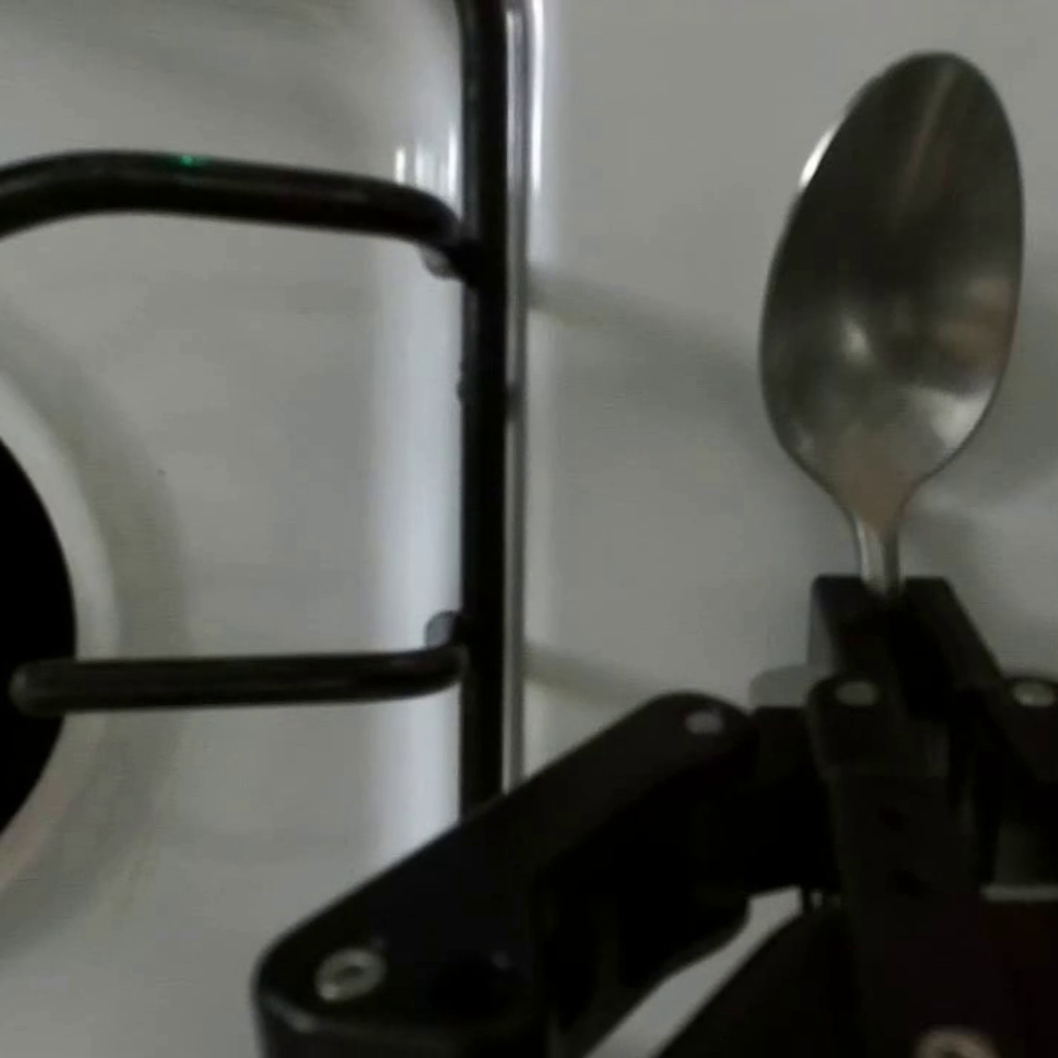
The estimated width of the spoon is 4 cm.
Looking through the camera, the spoon is about 16 cm away.
Along its longest axis, the spoon measures 6 cm.
